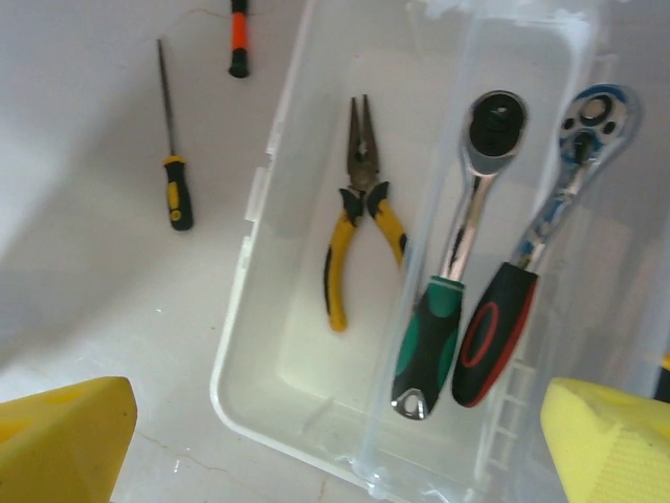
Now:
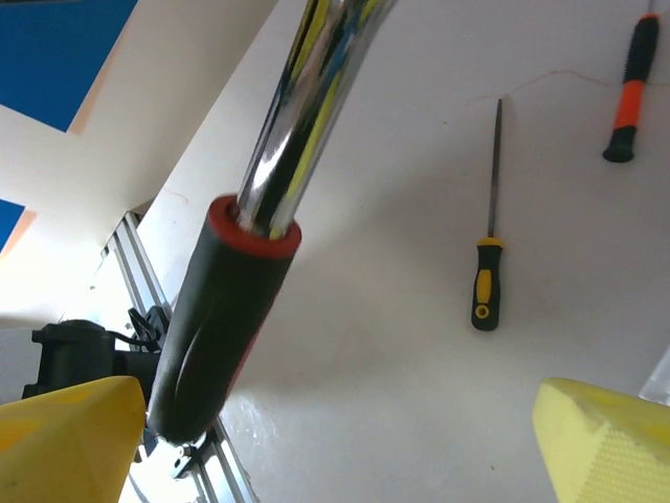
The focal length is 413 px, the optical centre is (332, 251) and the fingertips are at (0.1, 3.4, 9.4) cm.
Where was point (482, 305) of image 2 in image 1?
[175, 210]
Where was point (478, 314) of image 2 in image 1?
[174, 218]
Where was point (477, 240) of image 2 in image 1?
[163, 161]
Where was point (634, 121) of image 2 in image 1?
[243, 44]
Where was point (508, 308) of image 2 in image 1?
[197, 207]
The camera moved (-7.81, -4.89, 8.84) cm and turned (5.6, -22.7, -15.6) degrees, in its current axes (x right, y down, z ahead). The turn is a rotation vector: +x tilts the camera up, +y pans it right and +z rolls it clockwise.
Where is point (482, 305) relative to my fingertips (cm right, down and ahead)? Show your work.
Same point in image 1: (175, 210)
Lens distortion: small
Corrected for the turn = (175, 210) rotated by (-5.6, 22.7, 15.6) degrees = (354, 235)
Parallax in x = 354 - 482 = -128 px
Pixels from centre = 354 - 332 = 22 px
Depth = (focal length × move right - pixels from centre × move ahead) / parallax = (413 × (-7.81) - 22 × 8.84) / (-128) = (-3225.53 - 194.48) / (-128) = -3420.01 / (-128) = 26.7 cm
Right of the camera = (x - centre x) × depth / focal length = (482 - 332) × 26.7 / 413 = 9.7 cm
Down from the camera = (y - centre y) × depth / focal length = (305 - 251) × 26.7 / 413 = 3.5 cm
Offset = (right, down, depth) - fingertips = (9.7, 3.5, 26.7) - (0.1, 3.4, 9.4) = (9.6, 0.1, 17.3) cm
Between the fingers? no
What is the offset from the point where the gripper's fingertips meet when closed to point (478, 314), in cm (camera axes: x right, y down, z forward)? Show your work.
Same point in image 1: (174, 218)
Lens distortion: small
Corrected for the turn = (174, 218) rotated by (-5.6, 22.7, 15.6) degrees = (351, 242)
Parallax in x = 351 - 478 = -127 px
Pixels from centre = 351 - 332 = 19 px
Depth = (focal length × move right - pixels from centre × move ahead) / parallax = (413 × (-7.81) - 19 × 8.84) / (-127) = (-3225.53 - 167.96) / (-127) = -3393.49 / (-127) = 26.7 cm
Right of the camera = (x - centre x) × depth / focal length = (478 - 332) × 26.7 / 413 = 9.4 cm
Down from the camera = (y - centre y) × depth / focal length = (314 - 251) × 26.7 / 413 = 4.1 cm
Offset = (right, down, depth) - fingertips = (9.4, 4.1, 26.7) - (0.1, 3.4, 9.4) = (9.3, 0.7, 17.3) cm
Between the fingers? no
